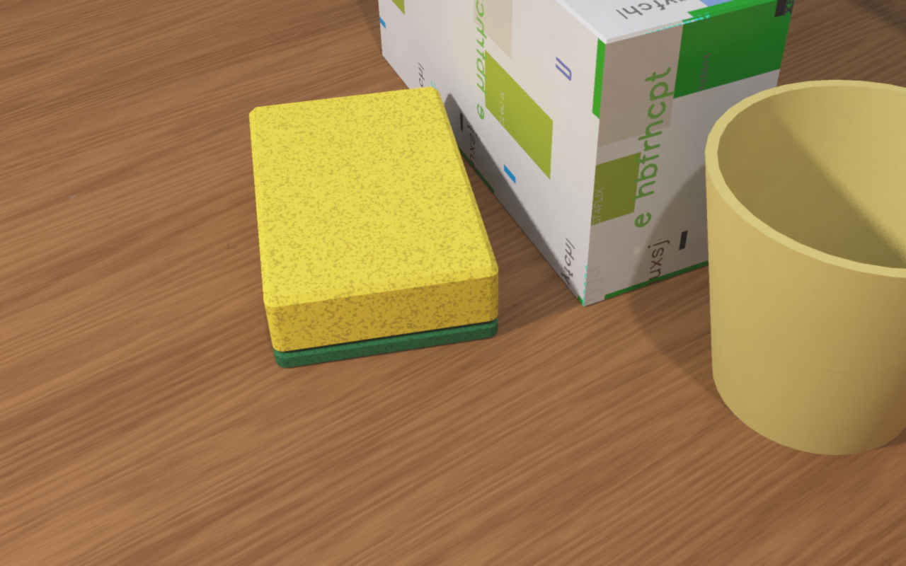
The Euclidean distance from the sponge located at [368, 228] to the cup located at [793, 299] measures 13.1 cm.
Point [595, 284] sits deeper in the scene than the cup located at [793, 299], by 8.1 cm.
From the camera's viewpoint, the farther of the sponge located at [368, 228] and point [761, 227] is the sponge located at [368, 228].
From where the picture was taken, point [803, 381] is about 26.8 cm away.
The segment joining point [842, 240] and point [761, 227] has a length of 8.1 cm.
In camera coordinates, point [842, 240] has a depth of 31.2 cm.
Point [859, 436] is at a depth of 28.2 cm.
